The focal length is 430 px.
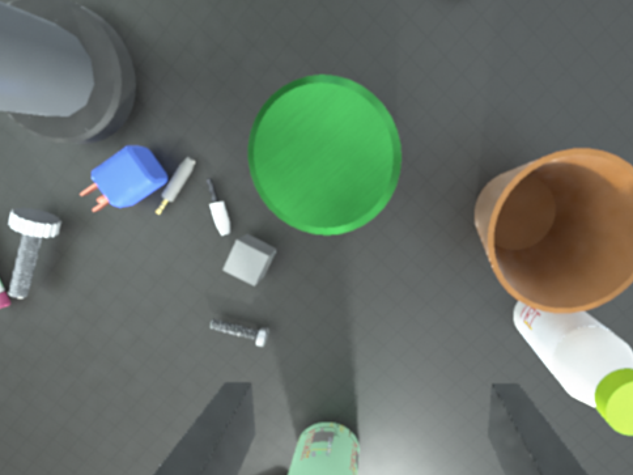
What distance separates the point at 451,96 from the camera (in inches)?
11.76

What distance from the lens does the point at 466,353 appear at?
0.328 metres

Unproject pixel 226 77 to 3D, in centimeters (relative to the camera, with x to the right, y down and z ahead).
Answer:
(-5.8, -10.7, 32.1)

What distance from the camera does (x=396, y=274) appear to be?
12.83 inches

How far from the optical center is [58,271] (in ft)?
1.205

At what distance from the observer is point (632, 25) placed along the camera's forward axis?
27.3 cm

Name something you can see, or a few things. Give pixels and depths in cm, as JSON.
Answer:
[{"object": "bolt", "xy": [242, 331], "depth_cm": 34.2}, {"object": "plug", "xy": [219, 210], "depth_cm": 32.9}, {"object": "cup", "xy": [568, 229], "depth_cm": 27.6}, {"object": "can", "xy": [325, 155], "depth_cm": 21.0}, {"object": "bottle", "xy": [595, 368], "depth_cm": 20.5}, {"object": "cube", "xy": [250, 259], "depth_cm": 31.5}]

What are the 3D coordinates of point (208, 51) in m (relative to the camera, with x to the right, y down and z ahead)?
(-0.070, -0.123, 0.320)

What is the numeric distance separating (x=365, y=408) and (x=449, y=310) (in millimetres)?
110

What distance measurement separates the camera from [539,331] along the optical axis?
0.264 m

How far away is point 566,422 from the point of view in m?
0.325

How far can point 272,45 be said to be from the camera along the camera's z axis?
313 mm

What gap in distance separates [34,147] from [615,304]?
44.7 cm
